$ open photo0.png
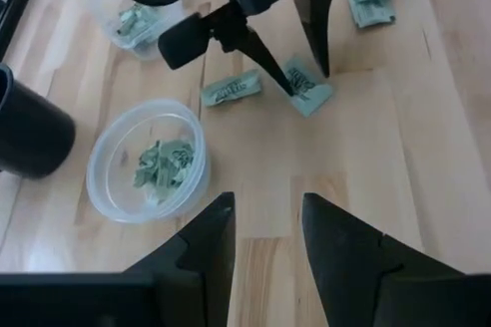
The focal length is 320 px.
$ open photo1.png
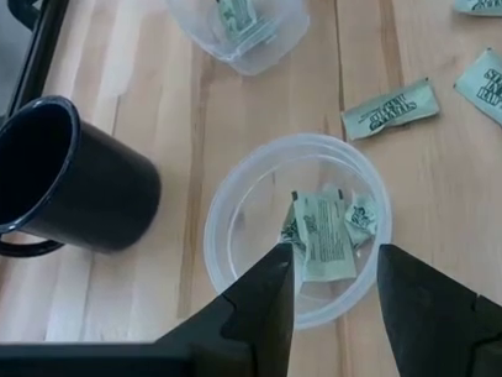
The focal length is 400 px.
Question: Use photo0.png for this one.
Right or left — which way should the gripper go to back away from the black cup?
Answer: right

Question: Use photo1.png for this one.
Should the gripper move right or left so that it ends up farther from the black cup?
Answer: right

